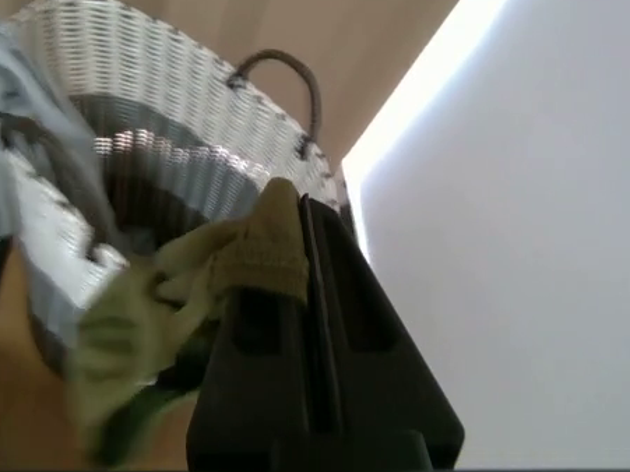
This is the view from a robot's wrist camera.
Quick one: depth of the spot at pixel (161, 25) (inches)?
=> 22
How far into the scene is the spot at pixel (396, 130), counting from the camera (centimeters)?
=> 91
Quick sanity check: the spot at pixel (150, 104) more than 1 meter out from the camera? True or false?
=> False.
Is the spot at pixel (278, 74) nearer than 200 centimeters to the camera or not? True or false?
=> True.
